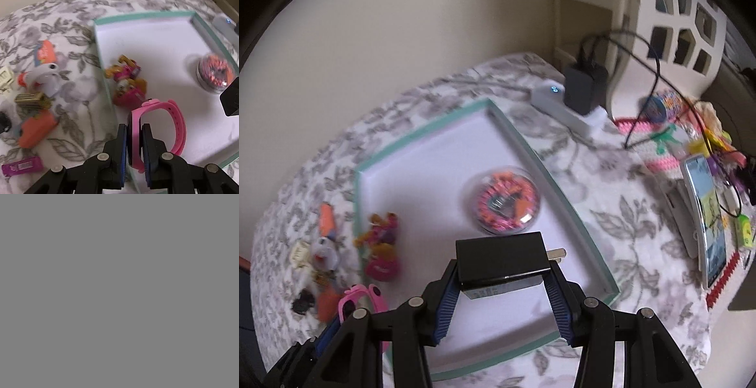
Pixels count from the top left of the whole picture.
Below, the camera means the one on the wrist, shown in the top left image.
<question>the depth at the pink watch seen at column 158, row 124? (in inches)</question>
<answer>7.5</answer>
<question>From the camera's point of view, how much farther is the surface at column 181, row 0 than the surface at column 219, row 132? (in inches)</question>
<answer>6.1</answer>
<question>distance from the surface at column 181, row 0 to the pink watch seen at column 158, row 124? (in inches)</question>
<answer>14.5</answer>
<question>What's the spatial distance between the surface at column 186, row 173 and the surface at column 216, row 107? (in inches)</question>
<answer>7.1</answer>
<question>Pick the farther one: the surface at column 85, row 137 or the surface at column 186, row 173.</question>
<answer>surface at column 85, row 137</answer>
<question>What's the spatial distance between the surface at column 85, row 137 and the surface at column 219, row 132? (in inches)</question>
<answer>7.5</answer>
